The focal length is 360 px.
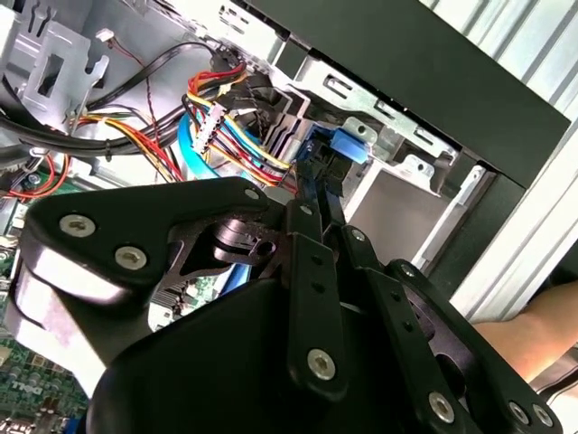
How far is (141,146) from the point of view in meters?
0.23

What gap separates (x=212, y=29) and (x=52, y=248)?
0.346ft

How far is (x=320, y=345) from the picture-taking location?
0.221 ft

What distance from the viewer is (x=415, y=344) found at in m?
0.08

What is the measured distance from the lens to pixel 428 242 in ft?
0.58

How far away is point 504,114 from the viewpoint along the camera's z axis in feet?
0.51

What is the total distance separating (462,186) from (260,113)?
148 mm

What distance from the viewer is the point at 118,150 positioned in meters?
0.24

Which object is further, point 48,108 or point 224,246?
point 48,108

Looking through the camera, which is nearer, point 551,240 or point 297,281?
point 297,281

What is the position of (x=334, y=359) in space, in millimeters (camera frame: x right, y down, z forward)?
(9, 27, 66)

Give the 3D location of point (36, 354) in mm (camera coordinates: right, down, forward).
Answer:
(-229, 128, 322)

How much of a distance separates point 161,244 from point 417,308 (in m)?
0.08

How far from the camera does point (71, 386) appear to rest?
0.34 m

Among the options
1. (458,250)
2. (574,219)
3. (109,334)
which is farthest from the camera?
(574,219)

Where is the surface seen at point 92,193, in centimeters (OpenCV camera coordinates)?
(-4.3, -0.5, 7.9)

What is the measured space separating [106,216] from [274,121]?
20.3cm

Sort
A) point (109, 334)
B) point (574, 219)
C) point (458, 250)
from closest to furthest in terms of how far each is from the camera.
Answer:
point (109, 334)
point (458, 250)
point (574, 219)

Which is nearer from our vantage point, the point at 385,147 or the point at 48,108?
the point at 385,147

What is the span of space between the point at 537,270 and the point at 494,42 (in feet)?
0.85

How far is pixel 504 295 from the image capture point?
41.3cm

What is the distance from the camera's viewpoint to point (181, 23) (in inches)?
10.54
